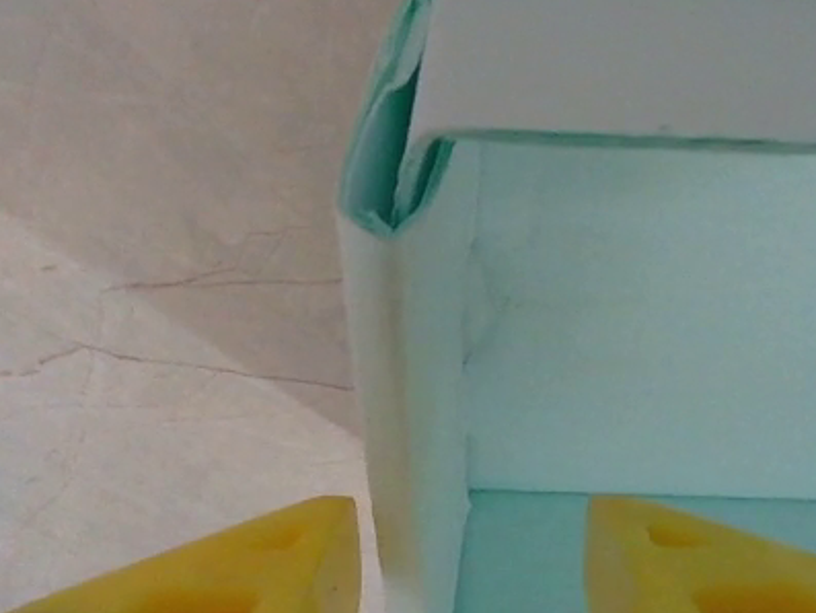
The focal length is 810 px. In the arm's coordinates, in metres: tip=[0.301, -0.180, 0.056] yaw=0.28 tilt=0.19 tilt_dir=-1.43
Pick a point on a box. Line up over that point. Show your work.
Box: pixel (771, 260)
Spot straight below the gripper: (475, 314)
Gap right in the image: about 0.043 m
Gap up in the image: about 0.011 m
Image right, in the arm's axes = (cos(yaw), sin(yaw)) = (cos(0.28), sin(0.28)) = (0.961, 0.276)
Image up, in the arm's axes = (-sin(yaw), cos(yaw)) = (-0.276, 0.961)
Move = gap right * image right + gap up * image up = 0.043 * (0.961, 0.276) + 0.011 * (-0.276, 0.961) = (0.038, 0.022) m
New position = tip + move = (0.301, -0.180) + (0.038, 0.022) = (0.339, -0.158) m
Distance to move = sqrt(0.038^2 + 0.022^2) = 0.044 m
Already lined up (within 0.02 m)? 0.044 >= 0.02, so no
